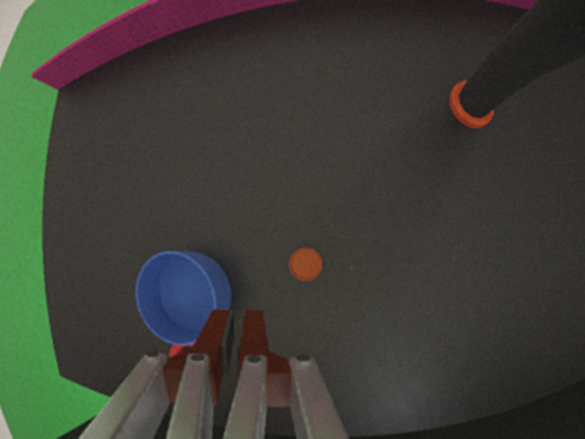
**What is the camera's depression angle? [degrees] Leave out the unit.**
80

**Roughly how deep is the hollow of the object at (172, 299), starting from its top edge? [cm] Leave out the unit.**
6.7

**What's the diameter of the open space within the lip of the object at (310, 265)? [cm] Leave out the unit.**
5.0

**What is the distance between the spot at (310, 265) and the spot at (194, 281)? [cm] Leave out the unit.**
21.4

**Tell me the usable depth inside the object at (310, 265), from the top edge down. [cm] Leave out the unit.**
0.8

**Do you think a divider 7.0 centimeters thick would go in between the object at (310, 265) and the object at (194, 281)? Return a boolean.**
True

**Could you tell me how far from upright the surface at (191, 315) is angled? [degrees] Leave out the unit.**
90

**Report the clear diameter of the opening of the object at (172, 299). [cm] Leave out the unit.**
15.4

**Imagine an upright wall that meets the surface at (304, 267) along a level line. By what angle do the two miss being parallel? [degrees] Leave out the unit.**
90

